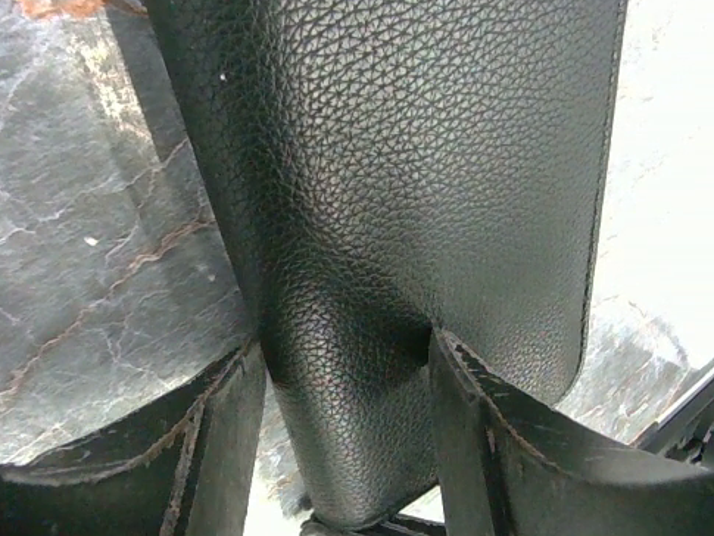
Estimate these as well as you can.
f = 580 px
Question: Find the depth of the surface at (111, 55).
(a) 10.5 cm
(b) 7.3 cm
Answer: (a) 10.5 cm

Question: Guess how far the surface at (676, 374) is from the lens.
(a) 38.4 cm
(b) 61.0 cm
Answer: (a) 38.4 cm

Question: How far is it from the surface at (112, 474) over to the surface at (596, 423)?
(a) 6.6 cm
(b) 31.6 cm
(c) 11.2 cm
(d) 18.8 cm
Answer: (b) 31.6 cm

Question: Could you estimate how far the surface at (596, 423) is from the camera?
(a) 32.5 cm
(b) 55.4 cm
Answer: (a) 32.5 cm

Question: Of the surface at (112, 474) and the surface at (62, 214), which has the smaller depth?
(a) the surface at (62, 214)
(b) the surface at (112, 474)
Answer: (b) the surface at (112, 474)

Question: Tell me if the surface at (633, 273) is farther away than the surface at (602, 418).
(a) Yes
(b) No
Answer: (b) No

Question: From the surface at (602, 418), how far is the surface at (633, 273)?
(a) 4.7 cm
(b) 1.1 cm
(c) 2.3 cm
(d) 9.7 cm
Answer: (d) 9.7 cm

